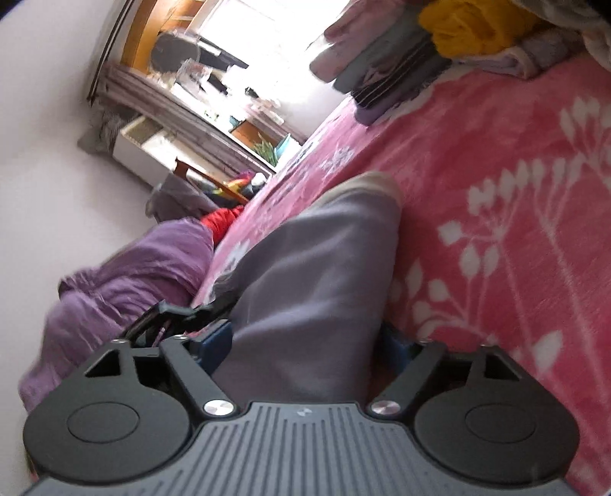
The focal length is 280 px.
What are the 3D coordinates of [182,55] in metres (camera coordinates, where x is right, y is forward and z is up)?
(-1.136, 1.961, 1.907)

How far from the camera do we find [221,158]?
215.9 cm

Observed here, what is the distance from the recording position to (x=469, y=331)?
0.116 metres

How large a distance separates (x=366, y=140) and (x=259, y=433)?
0.415m

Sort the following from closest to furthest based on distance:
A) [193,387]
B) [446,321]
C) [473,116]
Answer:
[193,387] < [446,321] < [473,116]

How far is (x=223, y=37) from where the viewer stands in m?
2.428

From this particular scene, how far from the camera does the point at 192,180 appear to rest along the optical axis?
56.15 inches

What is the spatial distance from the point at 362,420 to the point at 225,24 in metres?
3.679

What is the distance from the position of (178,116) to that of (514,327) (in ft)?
8.062

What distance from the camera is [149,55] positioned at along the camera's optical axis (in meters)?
1.870

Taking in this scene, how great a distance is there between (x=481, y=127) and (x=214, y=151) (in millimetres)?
2277

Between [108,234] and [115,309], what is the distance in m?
1.365

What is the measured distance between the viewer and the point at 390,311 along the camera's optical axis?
0.554 ft

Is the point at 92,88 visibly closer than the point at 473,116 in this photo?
No

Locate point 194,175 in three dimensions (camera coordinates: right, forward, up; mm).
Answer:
(-598, 1423, 462)

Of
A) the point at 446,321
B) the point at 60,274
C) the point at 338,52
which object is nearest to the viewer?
the point at 446,321

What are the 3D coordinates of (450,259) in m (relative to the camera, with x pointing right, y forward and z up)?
(0.086, 0.152, 0.000)

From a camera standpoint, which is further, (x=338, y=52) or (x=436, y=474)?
(x=338, y=52)

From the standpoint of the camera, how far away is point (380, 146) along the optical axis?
0.315 m

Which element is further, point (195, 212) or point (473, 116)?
point (195, 212)

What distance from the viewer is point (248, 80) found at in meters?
2.752

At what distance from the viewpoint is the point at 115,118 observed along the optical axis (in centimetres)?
175.9

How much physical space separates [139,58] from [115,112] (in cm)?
56.5
